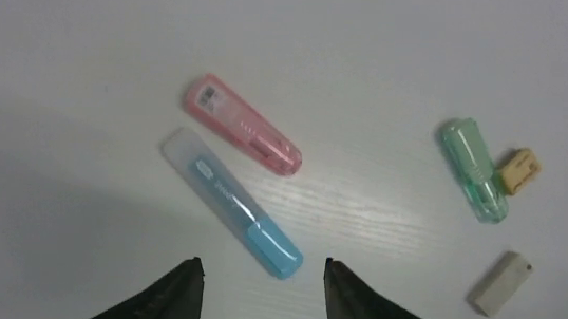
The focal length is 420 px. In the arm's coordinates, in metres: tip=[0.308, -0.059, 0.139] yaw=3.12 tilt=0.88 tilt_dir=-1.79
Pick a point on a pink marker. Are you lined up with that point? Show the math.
Pink marker: pixel (211, 102)
Spot straight below the gripper: (224, 241)
Error right in the image ≈ -0.009 m
Error up in the image ≈ 0.087 m
Image right, in the arm's axes = (cos(yaw), sin(yaw)) = (cos(3.12), sin(3.12)) = (-1.000, 0.022)
Image up, in the arm's axes = (-sin(yaw), cos(yaw)) = (-0.022, -1.000)
Move = error right * image right + error up * image up = -0.009 * (-1.000, 0.022) + 0.087 * (-0.022, -1.000) = (0.007, -0.087) m
New position = tip + move = (0.308, -0.059) + (0.007, -0.087) = (0.315, -0.146) m
Distance to move = sqrt(0.007^2 + (-0.087)^2) = 0.087 m
Lined up (within 0.02 m)? 0.087 >= 0.02, so no
